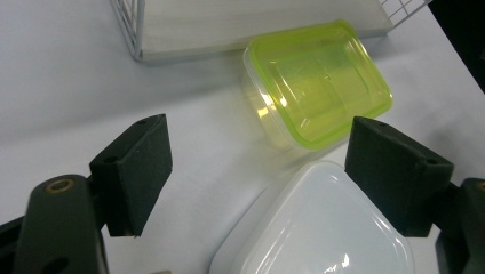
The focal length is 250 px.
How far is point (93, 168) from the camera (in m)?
0.069
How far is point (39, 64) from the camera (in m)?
0.180
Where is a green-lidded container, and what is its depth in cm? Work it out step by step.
Pixel: (320, 86)
Edges: (290, 30), (341, 138)
Apparent size = sqrt((341 - 290)^2 + (138 - 30)^2) = 119 px
Actual size: about 11.0 cm
Depth = focal length * actual size / apparent size = 250 * 11.0 / 119 = 23.1 cm
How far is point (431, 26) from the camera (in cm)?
49.7
